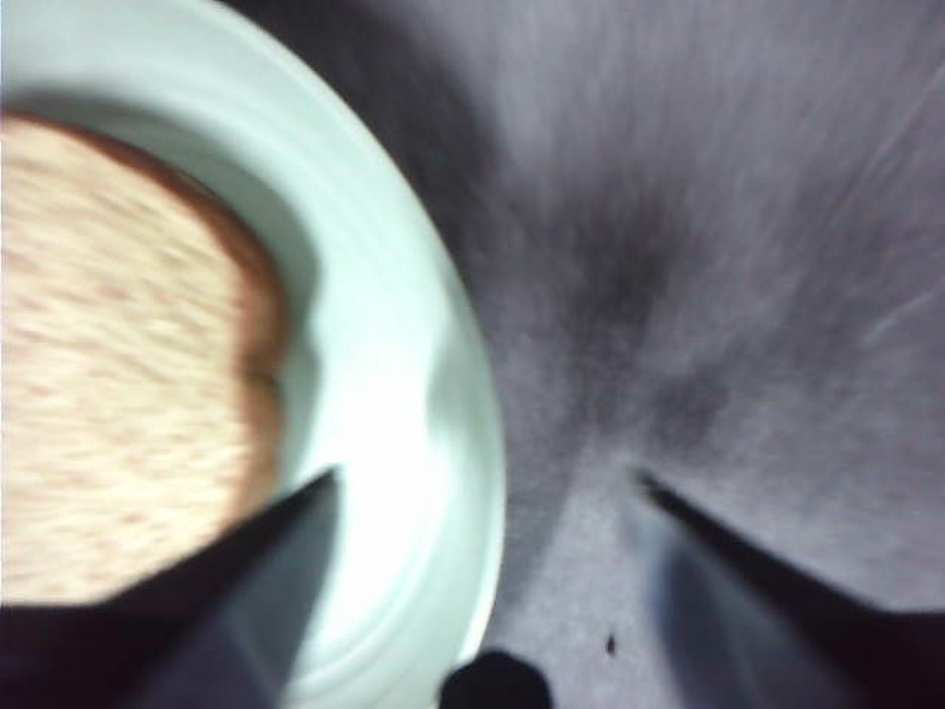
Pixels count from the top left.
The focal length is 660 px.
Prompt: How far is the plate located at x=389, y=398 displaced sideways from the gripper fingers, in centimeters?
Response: left by 2.3

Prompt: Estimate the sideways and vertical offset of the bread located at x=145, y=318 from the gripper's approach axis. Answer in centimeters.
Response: left by 7.6, then up by 2.5

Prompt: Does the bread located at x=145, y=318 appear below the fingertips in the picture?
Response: no

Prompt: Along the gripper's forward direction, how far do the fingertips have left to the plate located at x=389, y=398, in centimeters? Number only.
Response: 3.0

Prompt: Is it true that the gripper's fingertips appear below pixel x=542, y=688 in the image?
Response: no

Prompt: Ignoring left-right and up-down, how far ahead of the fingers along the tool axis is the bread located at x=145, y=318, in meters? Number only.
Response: 0.029

